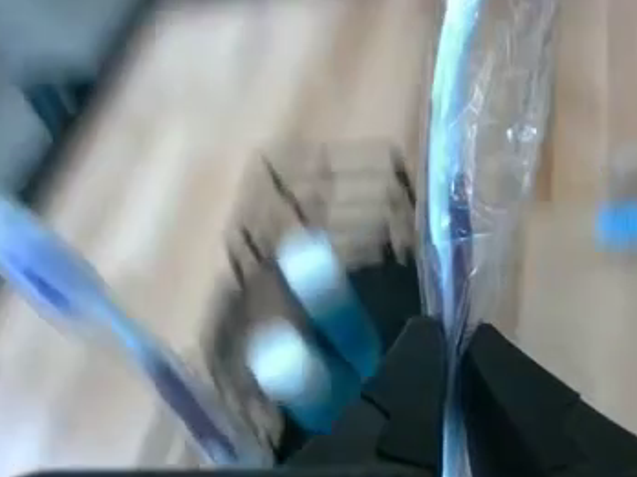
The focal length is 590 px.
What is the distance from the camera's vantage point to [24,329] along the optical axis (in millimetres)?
464

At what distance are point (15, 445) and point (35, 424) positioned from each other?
17mm

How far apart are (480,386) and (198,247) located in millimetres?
360

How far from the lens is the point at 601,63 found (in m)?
0.377

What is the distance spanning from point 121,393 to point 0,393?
9.7 cm

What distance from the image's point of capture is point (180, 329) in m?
0.392

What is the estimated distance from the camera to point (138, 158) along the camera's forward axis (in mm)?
498

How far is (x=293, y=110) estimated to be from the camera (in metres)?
0.463

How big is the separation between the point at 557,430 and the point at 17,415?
0.439 meters

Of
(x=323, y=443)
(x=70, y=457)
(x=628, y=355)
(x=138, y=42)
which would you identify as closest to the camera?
(x=323, y=443)

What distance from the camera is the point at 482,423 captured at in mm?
79

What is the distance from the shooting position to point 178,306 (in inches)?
15.85

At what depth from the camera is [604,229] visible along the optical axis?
1.049ft

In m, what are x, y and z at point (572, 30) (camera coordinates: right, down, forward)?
(0.181, -0.149, 0.404)

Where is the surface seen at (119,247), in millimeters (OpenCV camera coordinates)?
(-141, 7, 450)

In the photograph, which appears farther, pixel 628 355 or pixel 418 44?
pixel 418 44

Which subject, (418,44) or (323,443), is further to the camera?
(418,44)

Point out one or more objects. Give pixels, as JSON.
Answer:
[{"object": "plastic-wrapped toothbrush", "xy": [480, 110]}]
